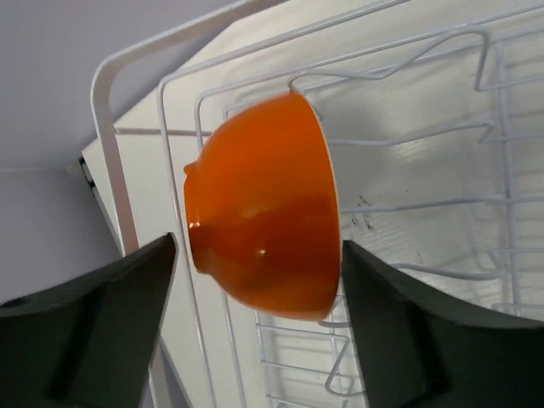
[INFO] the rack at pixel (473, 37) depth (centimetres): 18.9
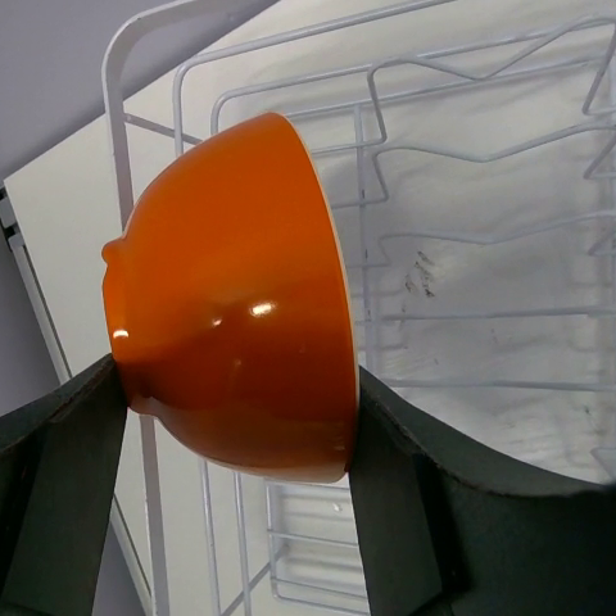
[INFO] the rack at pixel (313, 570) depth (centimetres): 30.7
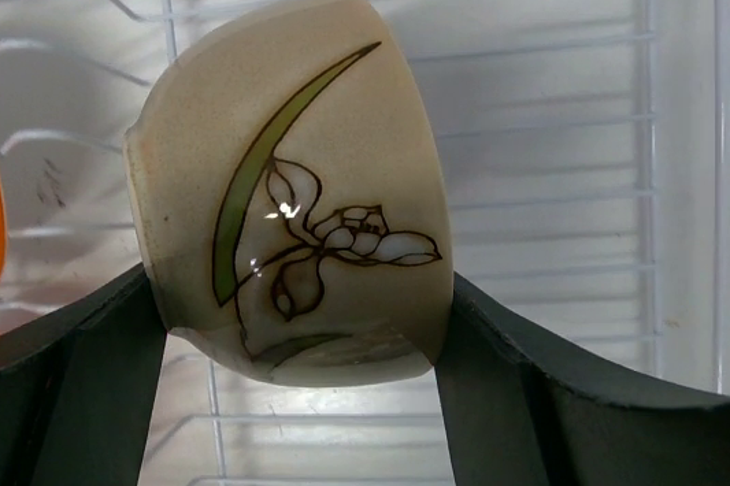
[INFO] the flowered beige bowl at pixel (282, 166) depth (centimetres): 11.0
